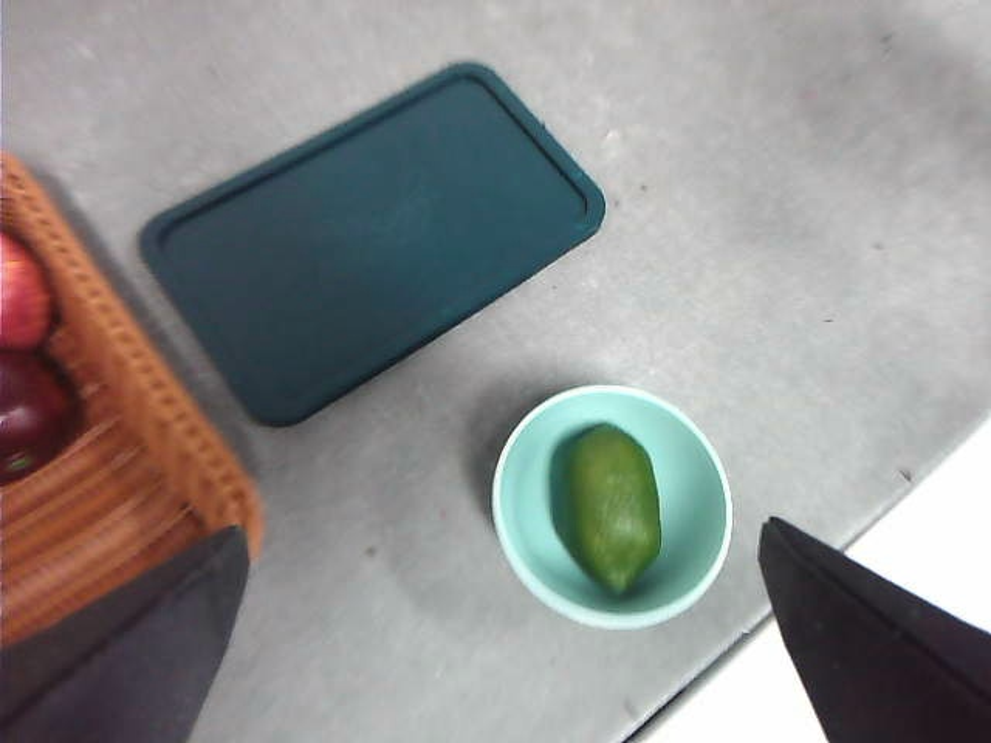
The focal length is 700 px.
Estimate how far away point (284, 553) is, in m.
0.377
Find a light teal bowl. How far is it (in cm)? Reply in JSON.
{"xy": [525, 534], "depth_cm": 37.7}
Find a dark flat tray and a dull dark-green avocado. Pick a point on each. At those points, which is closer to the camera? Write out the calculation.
Dark flat tray: pixel (373, 232), depth ≈ 45.2 cm
Dull dark-green avocado: pixel (607, 505), depth ≈ 36.1 cm
Depths: 36.1 < 45.2
Answer: dull dark-green avocado
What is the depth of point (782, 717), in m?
0.369
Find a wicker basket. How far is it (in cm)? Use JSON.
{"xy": [141, 420], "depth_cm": 36.1}
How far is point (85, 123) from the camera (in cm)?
46.7
